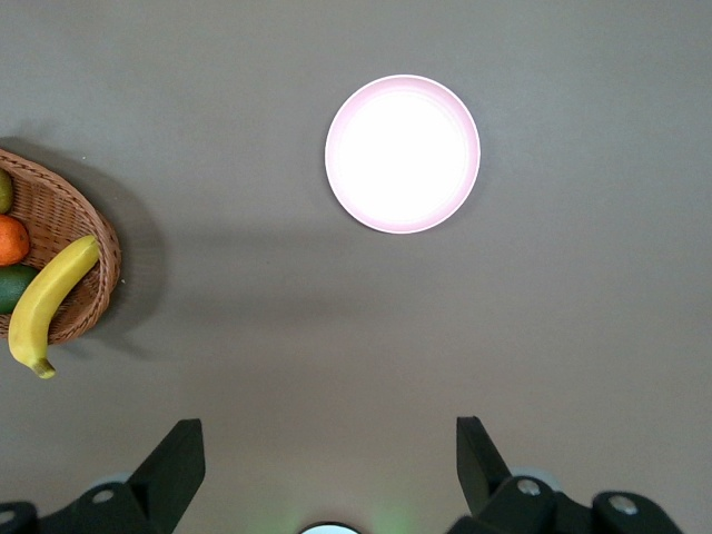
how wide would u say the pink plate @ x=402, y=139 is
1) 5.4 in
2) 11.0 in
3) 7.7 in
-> 3
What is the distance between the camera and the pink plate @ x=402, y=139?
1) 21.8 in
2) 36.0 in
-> 1
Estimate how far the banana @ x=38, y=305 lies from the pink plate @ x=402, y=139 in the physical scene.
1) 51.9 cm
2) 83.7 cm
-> 1
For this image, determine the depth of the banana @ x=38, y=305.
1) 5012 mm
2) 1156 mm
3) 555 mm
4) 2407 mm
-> 3
